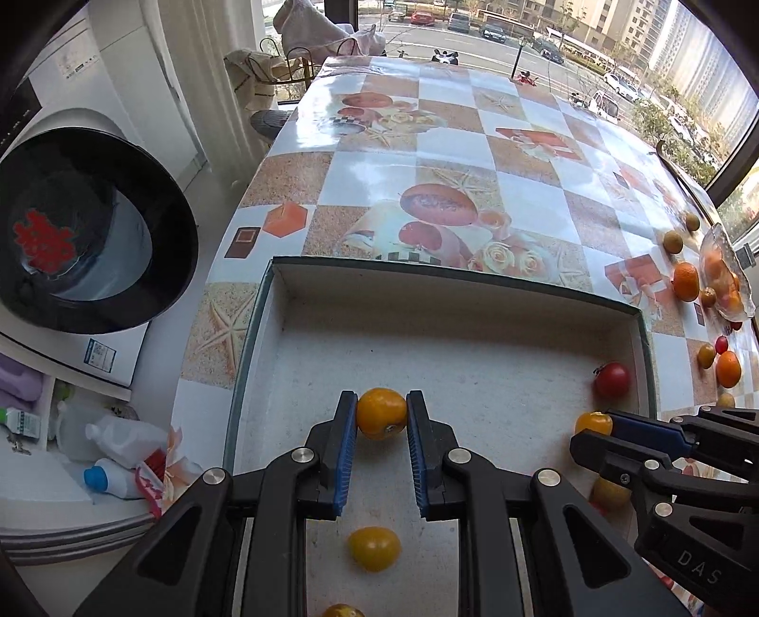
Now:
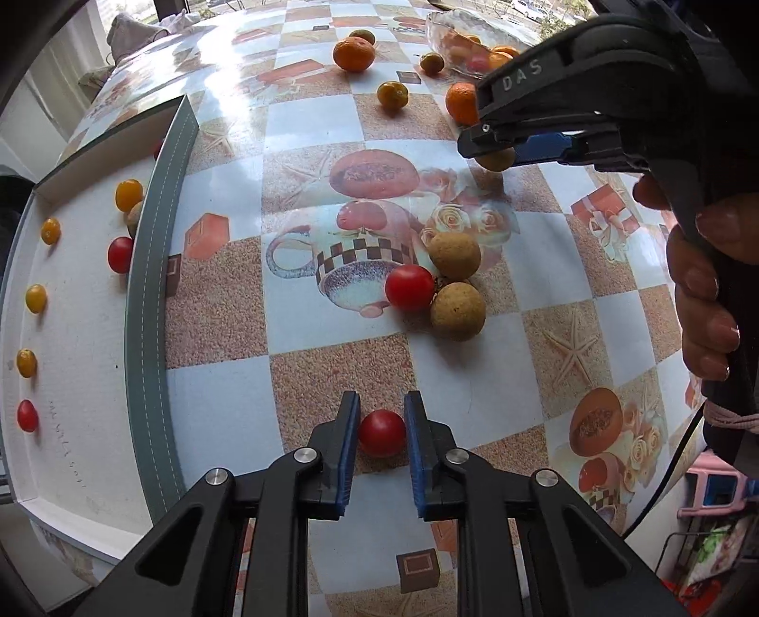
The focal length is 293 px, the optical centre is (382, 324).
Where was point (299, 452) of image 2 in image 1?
on the gripper
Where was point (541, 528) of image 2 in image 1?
on the gripper
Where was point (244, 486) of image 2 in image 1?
on the gripper
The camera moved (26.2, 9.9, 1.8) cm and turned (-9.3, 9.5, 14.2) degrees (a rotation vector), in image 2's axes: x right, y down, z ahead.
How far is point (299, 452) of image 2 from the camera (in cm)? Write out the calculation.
Match in image 1: it moves with the camera, so can't triangulate
Depth ≈ 7.9 cm
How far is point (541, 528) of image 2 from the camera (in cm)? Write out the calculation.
Match in image 1: it moves with the camera, so can't triangulate
Depth ≈ 4.9 cm
